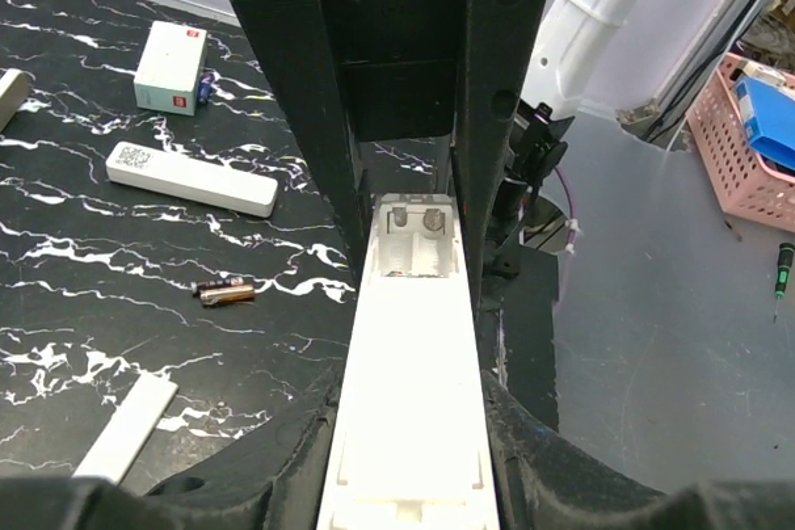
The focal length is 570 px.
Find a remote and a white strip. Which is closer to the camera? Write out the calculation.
Remote: pixel (156, 171), depth ≈ 51.4 cm
White strip: pixel (110, 459), depth ≈ 38.3 cm
Compare the depths: 38.3 < 51.4
Closer: white strip
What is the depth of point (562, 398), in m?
0.515
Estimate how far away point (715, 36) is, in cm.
71.8
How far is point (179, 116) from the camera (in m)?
0.590
